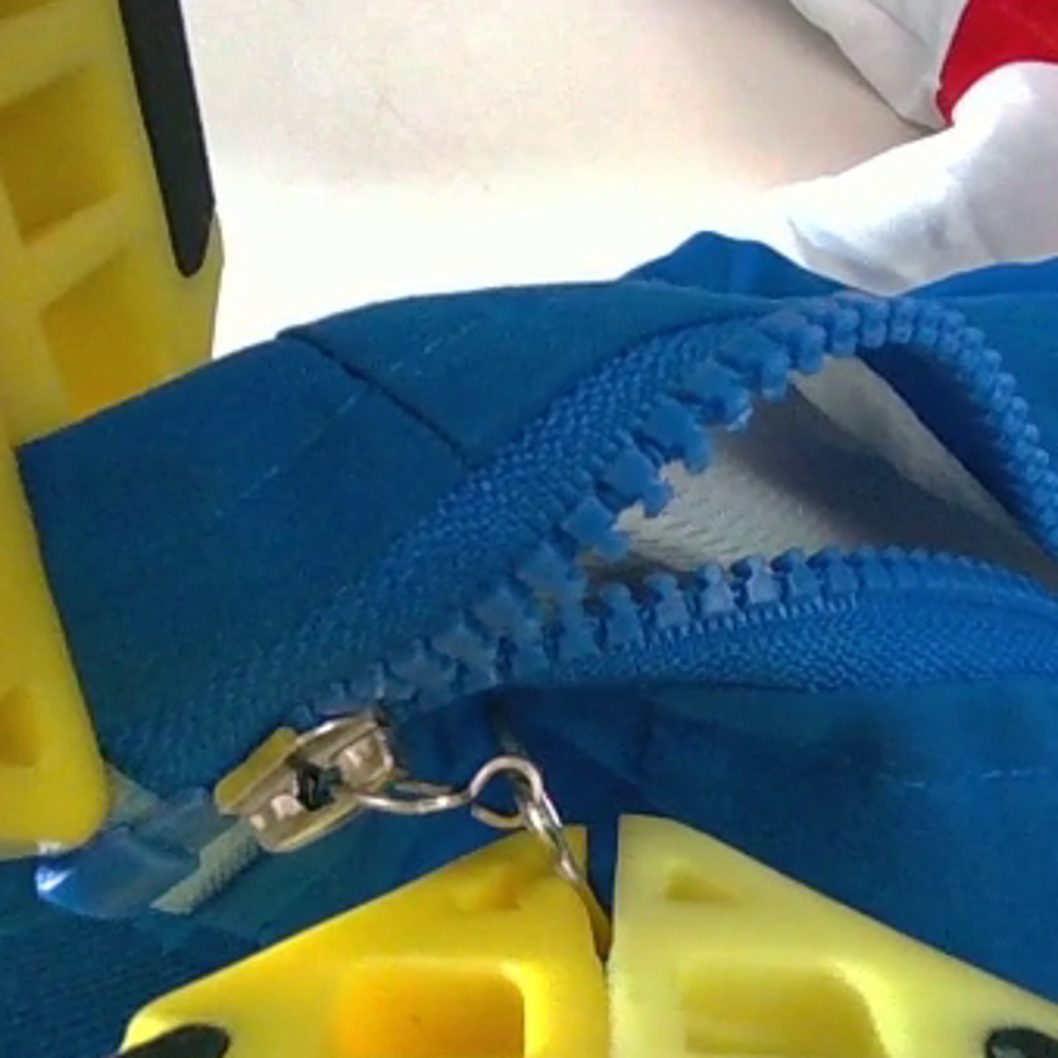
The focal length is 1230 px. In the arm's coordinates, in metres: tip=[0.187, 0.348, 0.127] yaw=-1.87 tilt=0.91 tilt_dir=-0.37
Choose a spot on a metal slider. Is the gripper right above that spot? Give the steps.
Metal slider: at (307, 778)
Spot straight below the gripper: (540, 965)
Gap right in the picture: about -0.022 m
Gap up in the picture: about 0.006 m
Picture right, in the arm's axes = (cos(yaw), sin(yaw)) = (cos(-1.87), sin(-1.87)) = (-0.295, -0.956)
Picture up, in the arm's axes = (-sin(yaw), cos(yaw)) = (0.956, -0.295)
Move = gap right * picture right + gap up * picture up = -0.022 * (-0.295, -0.956) + 0.006 * (0.956, -0.295) = (0.012, 0.019) m
Goal = tip + move = (0.187, 0.348) + (0.012, 0.019) = (0.199, 0.367) m
Length of the move = sqrt(0.012^2 + 0.019^2) = 0.022 m
Lined up (within 0.02 m)? 0.022 >= 0.02, so no
